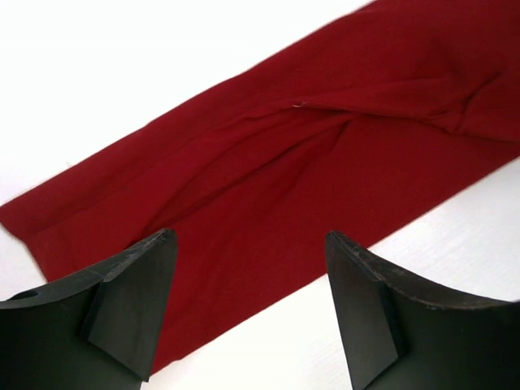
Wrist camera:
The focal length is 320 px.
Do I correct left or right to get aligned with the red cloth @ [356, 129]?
Right
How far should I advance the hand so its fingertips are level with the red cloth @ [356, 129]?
15.2 centimeters
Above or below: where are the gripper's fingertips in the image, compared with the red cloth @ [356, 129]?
Below
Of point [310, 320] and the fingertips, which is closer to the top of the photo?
The fingertips
